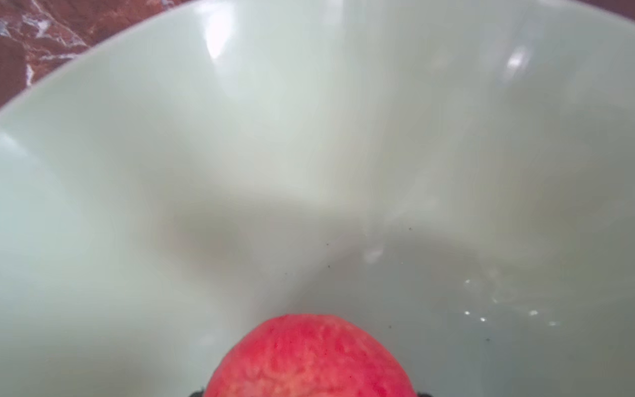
> What's the depth to the point at (522, 61) (centimeters)?
7.7
> What's the depth to the point at (231, 260) (centimeters)?
10.8
> What's the depth to the point at (136, 184) (centimeters)?
8.4
> What's the depth to the point at (140, 12) (centimeters)?
14.2
> What's the depth to the point at (189, 386) (centimeters)?
10.8
> What's the depth to the point at (42, 191) (centimeters)?
7.2
> Need depth of the point at (140, 366) from the camera. Report lengths in centimeters.
10.3
> Estimate how far the point at (136, 184) lies from the point at (42, 191) in the physical scene. Report lengths in centimeters.
1.9
